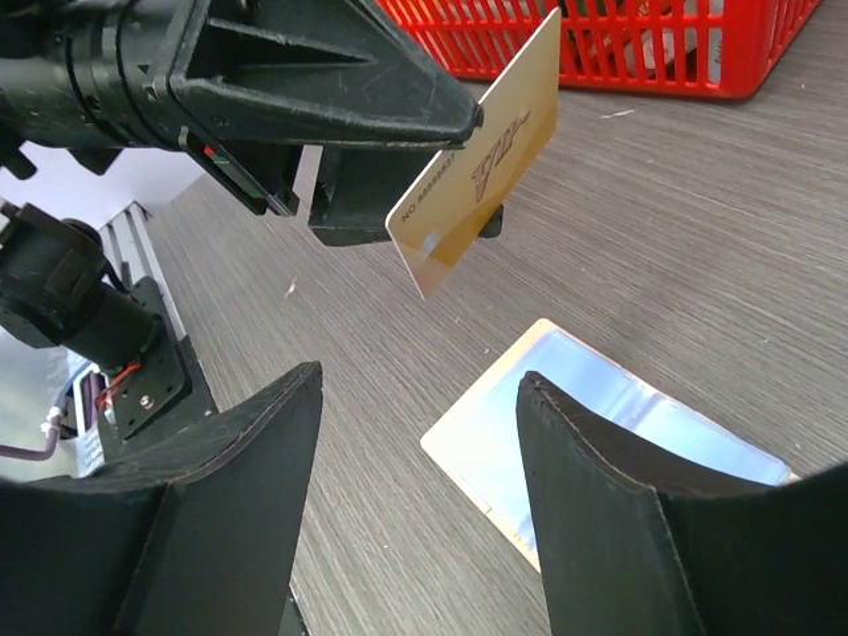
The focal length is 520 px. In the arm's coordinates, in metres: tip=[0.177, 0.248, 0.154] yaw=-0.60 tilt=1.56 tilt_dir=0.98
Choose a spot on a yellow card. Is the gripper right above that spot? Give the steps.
Yellow card: pixel (448, 204)
Going straight down, the gripper lands at: (541, 524)
Error right in the image: about 0.020 m, after correcting for the viewing angle (in raw pixels, the point is left of the landing spot)
Error up in the image: about 0.043 m
Image right, in the arm's axes = (cos(yaw), sin(yaw)) = (cos(-0.60), sin(-0.60)) = (0.825, -0.565)
Image up, in the arm's axes = (-sin(yaw), cos(yaw)) = (0.565, 0.825)
Move = error right * image right + error up * image up = 0.020 * (0.825, -0.565) + 0.043 * (0.565, 0.825) = (0.041, 0.024) m
New position = tip + move = (0.177, 0.248) + (0.041, 0.024) = (0.218, 0.272) m
Length of the move = sqrt(0.041^2 + 0.024^2) = 0.048 m
Lined up (within 0.02 m)? 0.048 >= 0.02, so no
